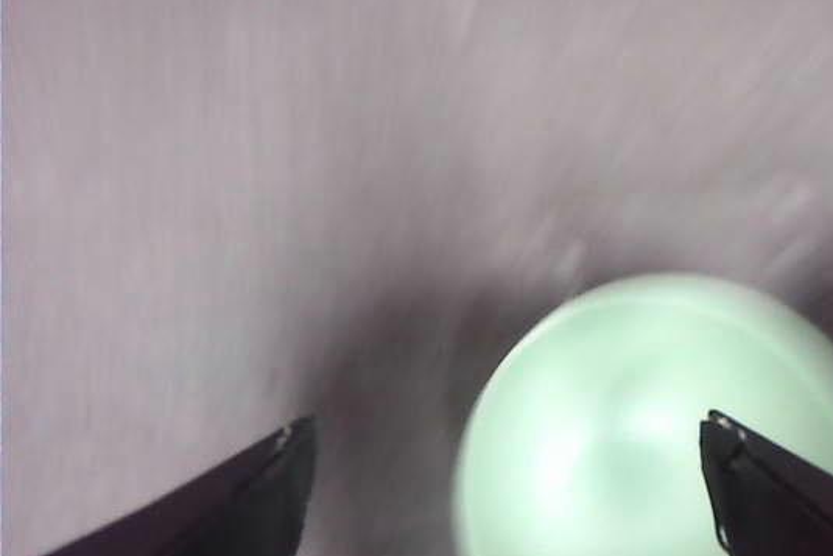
Measured from the camera, the green bowl located at (654,464) is 0.31 m away.
To point right at the green bowl located at (654,464), the image-frame shift for the gripper is down.
